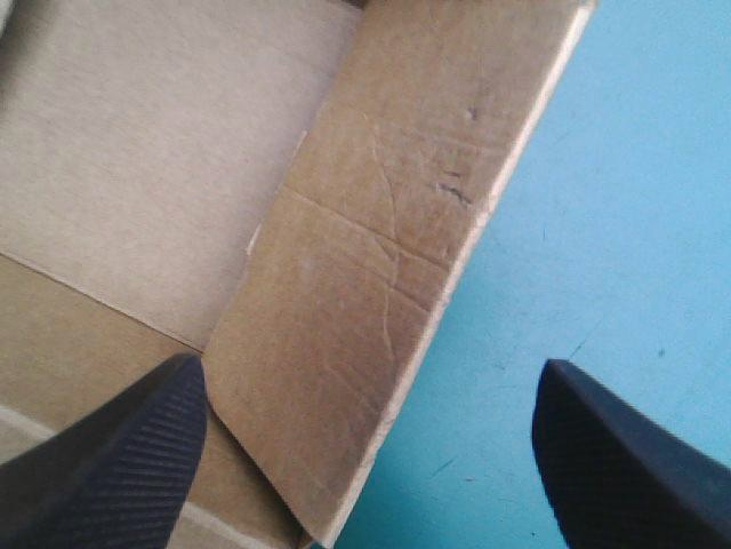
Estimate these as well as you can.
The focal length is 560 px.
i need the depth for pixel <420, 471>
278 millimeters
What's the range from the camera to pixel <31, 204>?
271 millimeters
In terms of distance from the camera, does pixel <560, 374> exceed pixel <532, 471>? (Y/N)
N
